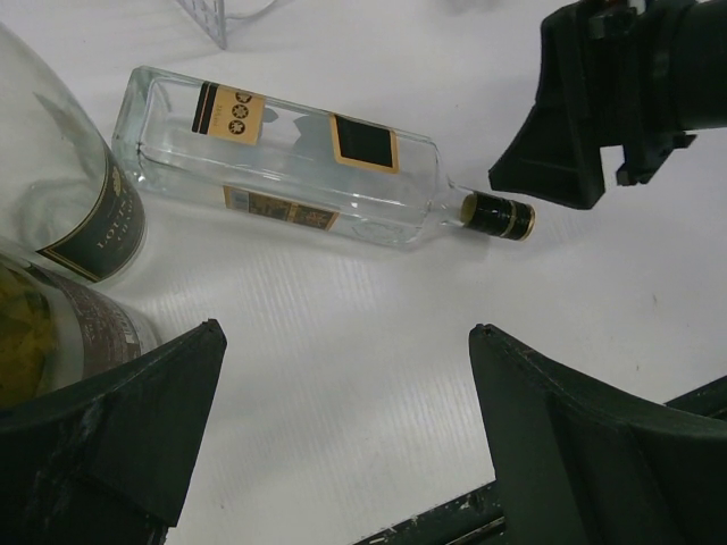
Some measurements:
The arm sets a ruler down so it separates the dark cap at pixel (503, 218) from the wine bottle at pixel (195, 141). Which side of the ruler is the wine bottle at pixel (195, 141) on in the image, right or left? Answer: left
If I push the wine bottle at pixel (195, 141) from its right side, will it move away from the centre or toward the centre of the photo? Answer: away from the centre
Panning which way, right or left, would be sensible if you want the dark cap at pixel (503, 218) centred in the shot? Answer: right
